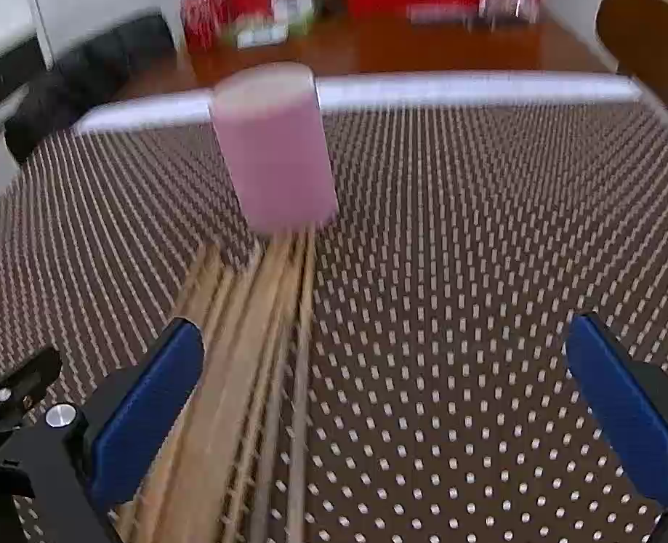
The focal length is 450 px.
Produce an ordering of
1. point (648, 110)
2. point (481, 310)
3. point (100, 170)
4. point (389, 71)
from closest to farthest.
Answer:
point (481, 310) < point (648, 110) < point (100, 170) < point (389, 71)

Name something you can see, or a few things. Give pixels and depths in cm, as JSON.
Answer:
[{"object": "pink cup", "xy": [278, 148], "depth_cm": 30.1}, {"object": "chopsticks", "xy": [253, 399], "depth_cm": 25.5}]

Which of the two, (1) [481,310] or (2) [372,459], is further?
(1) [481,310]

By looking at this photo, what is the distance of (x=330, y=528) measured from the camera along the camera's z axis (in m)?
0.196

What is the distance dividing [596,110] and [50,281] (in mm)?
591

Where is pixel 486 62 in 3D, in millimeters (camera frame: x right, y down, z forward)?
(212, -289, 554)

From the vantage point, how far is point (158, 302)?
1.064 ft

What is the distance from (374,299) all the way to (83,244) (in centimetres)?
29.1

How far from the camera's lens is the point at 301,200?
334 mm

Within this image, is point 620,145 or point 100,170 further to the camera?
point 100,170

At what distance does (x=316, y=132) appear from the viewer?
30.7 cm

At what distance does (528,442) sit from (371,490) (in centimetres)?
8.3

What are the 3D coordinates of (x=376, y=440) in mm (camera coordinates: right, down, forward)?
(21, 91, 227)

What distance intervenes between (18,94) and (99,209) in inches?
44.20

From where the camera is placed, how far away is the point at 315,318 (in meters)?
0.293

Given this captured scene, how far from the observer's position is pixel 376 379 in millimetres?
253

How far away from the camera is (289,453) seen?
0.229m

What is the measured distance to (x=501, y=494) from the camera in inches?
7.55
